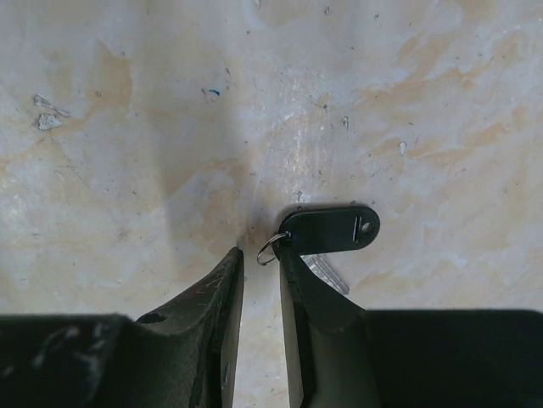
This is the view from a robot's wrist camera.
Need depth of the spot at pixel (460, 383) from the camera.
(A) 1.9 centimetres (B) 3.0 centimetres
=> (B) 3.0 centimetres
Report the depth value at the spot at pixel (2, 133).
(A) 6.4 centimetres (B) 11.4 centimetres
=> (B) 11.4 centimetres
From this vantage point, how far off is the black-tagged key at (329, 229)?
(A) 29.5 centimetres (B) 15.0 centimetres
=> (B) 15.0 centimetres
